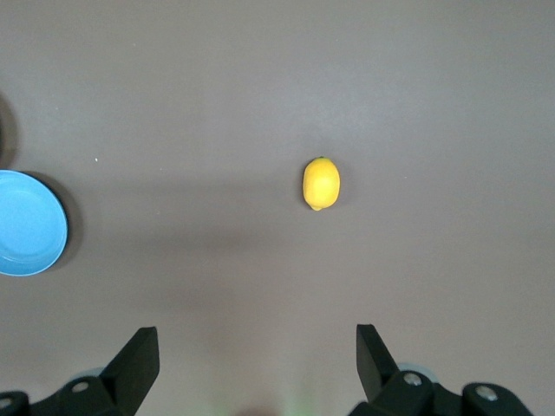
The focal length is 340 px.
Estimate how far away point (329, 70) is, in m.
0.565
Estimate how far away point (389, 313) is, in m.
0.654
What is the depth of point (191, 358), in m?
0.684
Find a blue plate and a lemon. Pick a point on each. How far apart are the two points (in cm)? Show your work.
Blue plate: pixel (26, 224), depth ≈ 62.2 cm
Lemon: pixel (322, 184), depth ≈ 54.7 cm
Difference in the image plane ≈ 54.7 cm
Depth difference = 62.2 − 54.7 = 7.5 cm
Distance = √(difference in the image plane² + depth difference²) = √(54.7² + 7.5²) = 55.2 cm
